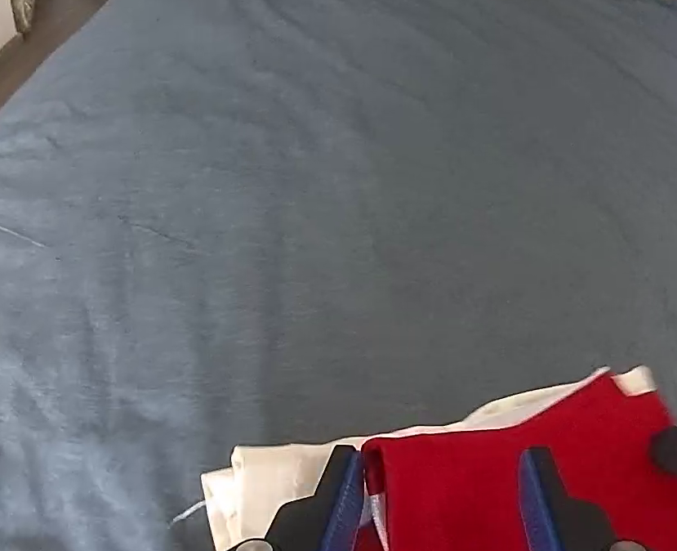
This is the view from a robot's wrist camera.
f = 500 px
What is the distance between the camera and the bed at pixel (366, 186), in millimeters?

475

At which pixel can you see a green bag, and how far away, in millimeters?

Not visible

